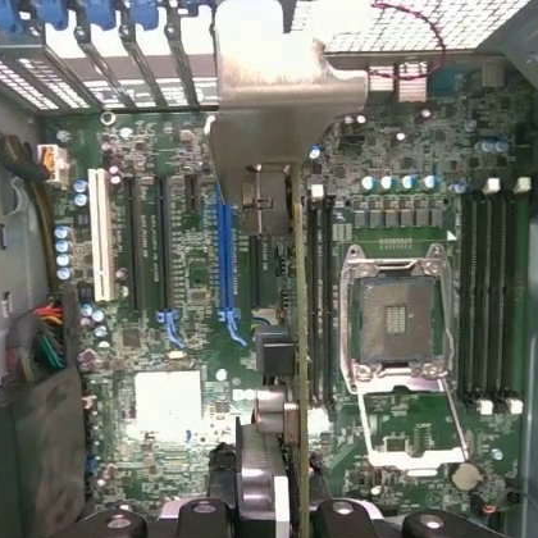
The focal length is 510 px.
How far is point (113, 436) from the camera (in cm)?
35.6
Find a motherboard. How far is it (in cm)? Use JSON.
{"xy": [413, 191], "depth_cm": 33.6}
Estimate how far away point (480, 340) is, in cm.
34.6
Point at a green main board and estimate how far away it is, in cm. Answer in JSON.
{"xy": [142, 468], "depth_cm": 35.8}
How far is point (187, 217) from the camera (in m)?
0.339
